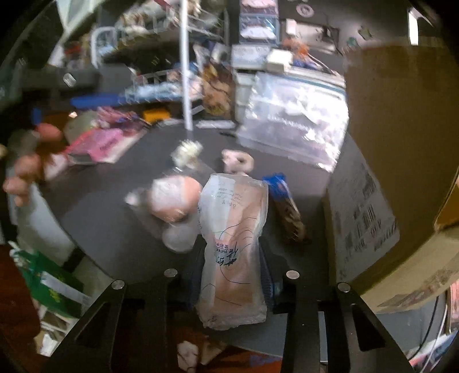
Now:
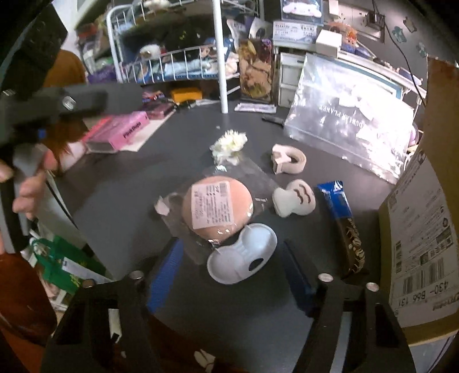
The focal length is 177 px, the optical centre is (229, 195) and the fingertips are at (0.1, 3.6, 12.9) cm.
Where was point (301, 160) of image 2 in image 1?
[248, 161]
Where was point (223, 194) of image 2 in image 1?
[178, 186]
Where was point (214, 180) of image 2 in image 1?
[172, 178]
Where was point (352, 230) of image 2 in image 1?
[290, 207]
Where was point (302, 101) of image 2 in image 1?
[253, 113]
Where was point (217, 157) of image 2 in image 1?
[176, 162]
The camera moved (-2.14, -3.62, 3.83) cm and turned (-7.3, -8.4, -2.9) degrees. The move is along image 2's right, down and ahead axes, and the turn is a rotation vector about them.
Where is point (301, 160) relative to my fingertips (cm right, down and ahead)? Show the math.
Same point in image 1: (248, 161)
Lens distortion: too large to triangulate
Estimated depth ≈ 20.3 cm
Right of the camera ≈ 8.9 cm
Down from the camera ≈ -4.3 cm
From the fingertips = (right, down, depth) − fingertips = (8.9, -4.3, 20.3) − (0.1, 3.6, 12.9) = (8.8, -7.9, 7.4) cm
Between the fingers? no
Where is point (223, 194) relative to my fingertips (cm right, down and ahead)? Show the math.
Same point in image 1: (178, 186)
Lens distortion: small
Corrected for the turn = (178, 186) rotated by (7.3, 8.4, 2.9) degrees = (206, 162)
Shift in y = 162 − 194 = -32 px
Pixels from centre = 162 − 195 = -33 px
Depth = (focal length × move down − pixels from centre × move ahead) ÷ shift = (177 × (-3.62) − (-33) × 3.83) ÷ (-32) = (-640.74 − (-126.39)) ÷ (-32) = -514.35 ÷ (-32) = 16.1 cm
Right of the camera = (x − centre x) × depth ÷ focal length = (223 − 229) × 16.1 ÷ 177 = -0.5 cm
Down from the camera = (y − centre y) × depth ÷ focal length = (194 − 195) × 16.1 ÷ 177 = -0.1 cm
From the fingertips = (right, down, depth) − fingertips = (-0.5, -0.1, 16.1) − (0.1, 3.6, 12.9) = (-0.6, -3.7, 3.2) cm
Between the fingers? no
